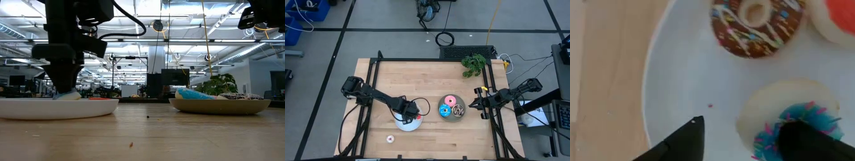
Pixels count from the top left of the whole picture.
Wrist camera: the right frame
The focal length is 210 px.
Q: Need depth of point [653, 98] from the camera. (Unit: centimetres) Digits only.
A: 13
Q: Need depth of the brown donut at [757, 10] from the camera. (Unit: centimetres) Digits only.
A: 10
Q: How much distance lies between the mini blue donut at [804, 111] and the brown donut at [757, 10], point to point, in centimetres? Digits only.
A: 5
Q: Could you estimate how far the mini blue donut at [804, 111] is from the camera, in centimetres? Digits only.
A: 9
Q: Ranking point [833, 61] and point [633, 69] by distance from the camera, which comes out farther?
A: point [633, 69]
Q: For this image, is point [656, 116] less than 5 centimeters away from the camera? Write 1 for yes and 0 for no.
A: 0
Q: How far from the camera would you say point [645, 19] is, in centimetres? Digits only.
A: 13
